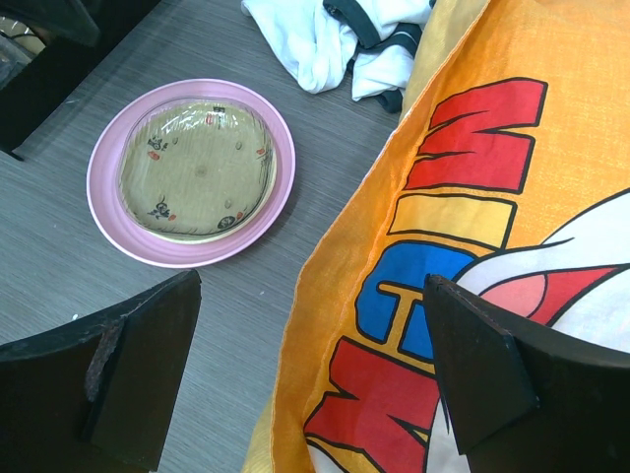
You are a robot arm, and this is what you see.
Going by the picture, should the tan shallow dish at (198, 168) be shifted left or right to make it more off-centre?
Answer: left
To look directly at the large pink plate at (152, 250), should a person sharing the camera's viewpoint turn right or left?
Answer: left
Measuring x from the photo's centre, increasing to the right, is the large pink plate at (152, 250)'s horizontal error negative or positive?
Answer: negative
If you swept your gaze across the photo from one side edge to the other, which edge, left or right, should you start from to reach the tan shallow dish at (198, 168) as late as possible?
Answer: right
